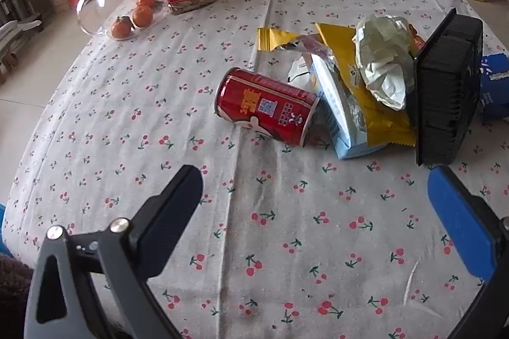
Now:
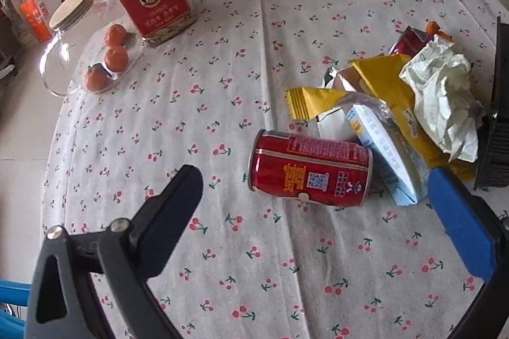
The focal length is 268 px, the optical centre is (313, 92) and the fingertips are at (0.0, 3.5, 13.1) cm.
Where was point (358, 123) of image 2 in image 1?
[315, 77]
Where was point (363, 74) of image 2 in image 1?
[323, 34]
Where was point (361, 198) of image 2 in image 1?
[301, 132]
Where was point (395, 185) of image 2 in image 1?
[337, 136]
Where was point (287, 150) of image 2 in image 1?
[250, 80]
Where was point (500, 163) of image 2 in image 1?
[437, 127]
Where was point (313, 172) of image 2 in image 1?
[265, 99]
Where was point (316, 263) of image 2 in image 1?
[252, 190]
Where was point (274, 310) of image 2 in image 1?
[201, 224]
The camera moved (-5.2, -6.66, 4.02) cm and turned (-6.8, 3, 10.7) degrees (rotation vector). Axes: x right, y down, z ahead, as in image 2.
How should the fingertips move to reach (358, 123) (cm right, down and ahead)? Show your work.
Match in image 1: (315, 77)
Lens distortion: small
Without the rotation = (315, 77) rotated by (6.8, -3, -10.7) degrees = (295, 46)
Shift in y = 46 − 123 = -77 px
Pixels from centre = 46 − 92 = -46 px
Depth = (focal length × move down − pixels from centre × move ahead) ÷ shift = (268 × (-6.66) − (-46) × 4.02) ÷ (-77) = (-1784.88 − (-184.92)) ÷ (-77) = -1599.96 ÷ (-77) = 20.8 cm
Right of the camera = (x − centre x) × depth ÷ focal length = (358 − 313) × 20.8 ÷ 268 = 3.5 cm
Down from the camera = (y − centre y) × depth ÷ focal length = (123 − 92) × 20.8 ÷ 268 = 2.4 cm
Offset = (right, down, depth) − fingertips = (3.5, 2.4, 20.8) − (0.0, 3.5, 13.1) = (3.5, -1.1, 7.7) cm
Would closing now pinch that exact spot? no
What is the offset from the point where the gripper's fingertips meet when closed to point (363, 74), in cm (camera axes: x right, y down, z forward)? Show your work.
Match in image 1: (323, 34)
Lens distortion: small
Without the rotation = (323, 34) rotated by (6.8, -3, -10.7) degrees = (295, 0)
Shift in y = 0 − 74 = -74 px
Pixels from centre = 0 − 92 = -92 px
Depth = (focal length × move down − pixels from centre × move ahead) ÷ shift = (268 × (-6.66) − (-92) × 4.02) ÷ (-74) = (-1784.88 − (-369.84)) ÷ (-74) = -1415.04 ÷ (-74) = 19.1 cm
Right of the camera = (x − centre x) × depth ÷ focal length = (363 − 313) × 19.1 ÷ 268 = 3.6 cm
Down from the camera = (y − centre y) × depth ÷ focal length = (74 − 92) × 19.1 ÷ 268 = -1.3 cm
Offset = (right, down, depth) − fingertips = (3.6, -1.3, 19.1) − (0.0, 3.5, 13.1) = (3.6, -4.8, 6.0) cm
Would closing now pinch that exact spot? no
